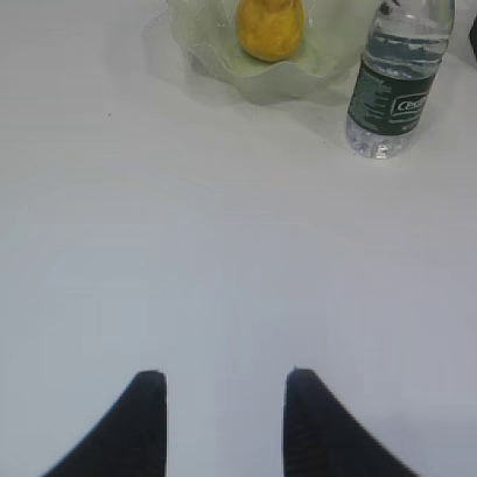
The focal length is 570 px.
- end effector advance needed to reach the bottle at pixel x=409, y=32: 34.4 centimetres
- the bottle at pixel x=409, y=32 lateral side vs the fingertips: right
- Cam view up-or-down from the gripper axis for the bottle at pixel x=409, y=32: up
